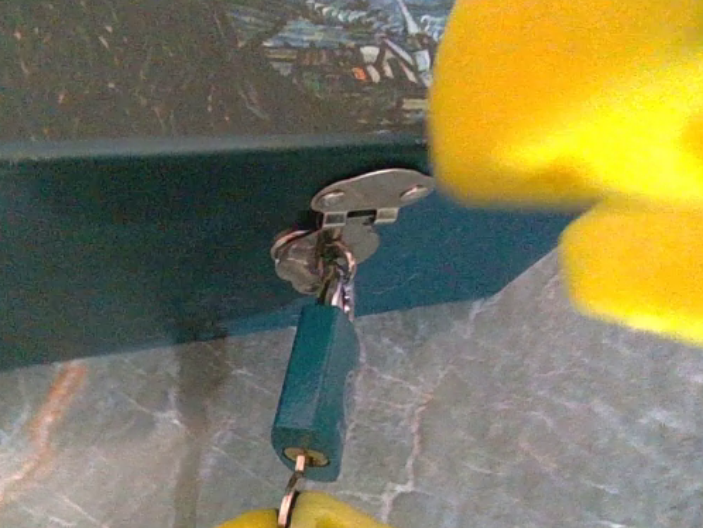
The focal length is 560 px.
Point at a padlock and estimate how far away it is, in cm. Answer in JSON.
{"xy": [314, 384], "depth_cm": 9.0}
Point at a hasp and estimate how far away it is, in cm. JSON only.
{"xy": [360, 204], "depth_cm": 9.2}
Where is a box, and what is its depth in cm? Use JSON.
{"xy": [47, 278], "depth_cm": 9.3}
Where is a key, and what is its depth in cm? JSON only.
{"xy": [290, 492], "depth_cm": 8.9}
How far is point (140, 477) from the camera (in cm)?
12.5
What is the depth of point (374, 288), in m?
0.14
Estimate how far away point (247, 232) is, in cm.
9.5
